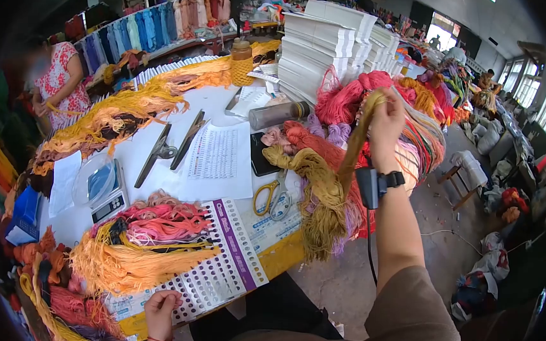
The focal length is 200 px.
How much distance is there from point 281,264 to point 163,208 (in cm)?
32.8

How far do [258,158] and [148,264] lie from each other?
430mm

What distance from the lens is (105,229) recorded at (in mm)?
356

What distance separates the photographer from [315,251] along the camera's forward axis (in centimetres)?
42.7

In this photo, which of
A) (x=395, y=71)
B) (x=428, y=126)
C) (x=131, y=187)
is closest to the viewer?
(x=131, y=187)

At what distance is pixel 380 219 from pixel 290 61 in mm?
624

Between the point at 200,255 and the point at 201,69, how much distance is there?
0.840 meters

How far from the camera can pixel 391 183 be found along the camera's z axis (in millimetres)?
286

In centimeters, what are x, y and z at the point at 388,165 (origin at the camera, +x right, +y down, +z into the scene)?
(19.7, -1.1, 29.4)

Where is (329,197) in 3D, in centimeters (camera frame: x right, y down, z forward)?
(12.4, 5.9, 41.5)

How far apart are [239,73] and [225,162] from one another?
1.549 feet

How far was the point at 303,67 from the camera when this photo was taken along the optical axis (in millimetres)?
621

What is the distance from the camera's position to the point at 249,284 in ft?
1.225

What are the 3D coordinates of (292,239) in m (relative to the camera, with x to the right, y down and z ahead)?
(0.046, 0.166, 0.453)

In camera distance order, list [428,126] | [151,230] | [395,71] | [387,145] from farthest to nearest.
1. [395,71]
2. [428,126]
3. [151,230]
4. [387,145]

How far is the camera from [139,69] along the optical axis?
158.2cm

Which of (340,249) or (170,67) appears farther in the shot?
(170,67)

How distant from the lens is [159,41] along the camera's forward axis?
1.706 m

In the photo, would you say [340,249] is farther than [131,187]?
No

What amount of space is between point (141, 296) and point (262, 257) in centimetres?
33.2

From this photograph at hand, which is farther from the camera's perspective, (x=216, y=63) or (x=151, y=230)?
(x=216, y=63)

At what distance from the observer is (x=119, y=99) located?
2.041ft

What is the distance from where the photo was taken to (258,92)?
0.775 m
